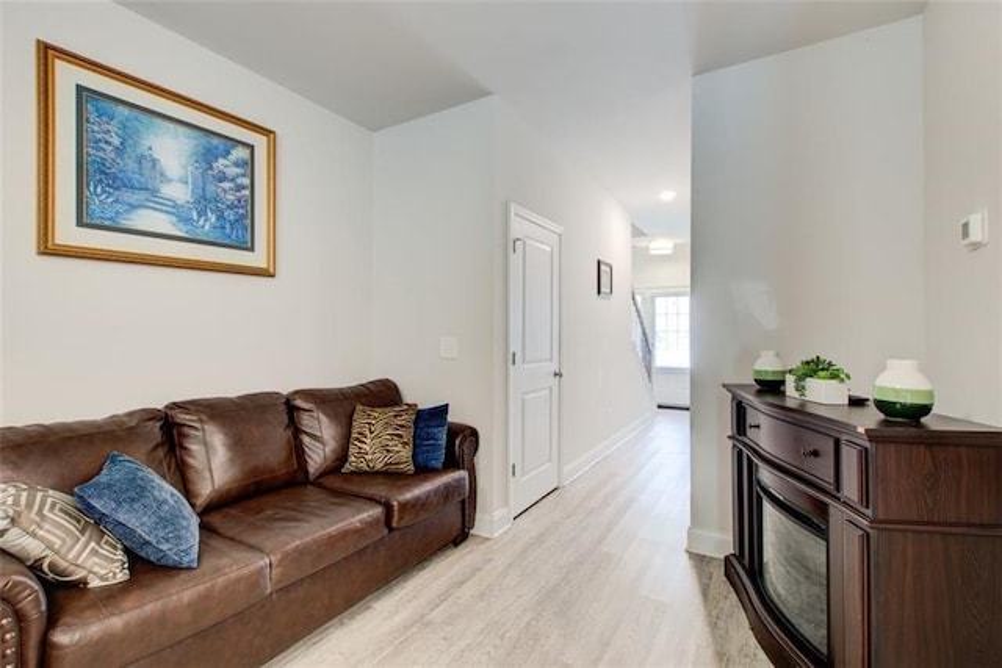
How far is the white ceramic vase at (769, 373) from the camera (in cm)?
214.1
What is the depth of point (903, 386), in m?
1.321
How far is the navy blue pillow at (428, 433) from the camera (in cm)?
273.6
